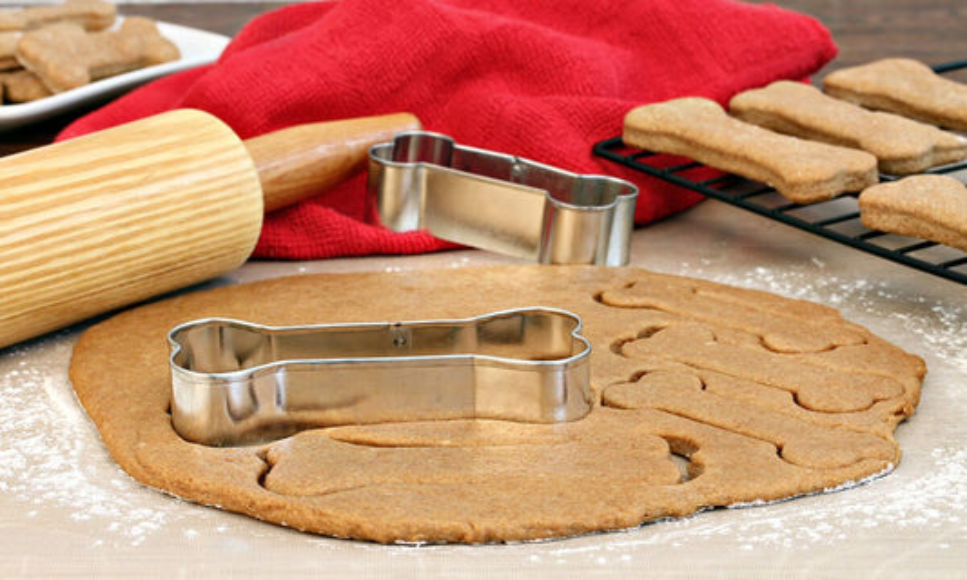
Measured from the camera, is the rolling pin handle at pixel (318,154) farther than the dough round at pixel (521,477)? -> Yep.
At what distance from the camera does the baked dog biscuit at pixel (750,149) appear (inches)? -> That's 26.7 inches.
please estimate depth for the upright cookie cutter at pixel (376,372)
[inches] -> 21.3 inches from the camera.
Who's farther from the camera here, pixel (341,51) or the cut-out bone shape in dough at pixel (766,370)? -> Pixel (341,51) is the farther one.
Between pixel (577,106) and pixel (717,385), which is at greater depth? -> Probably pixel (577,106).
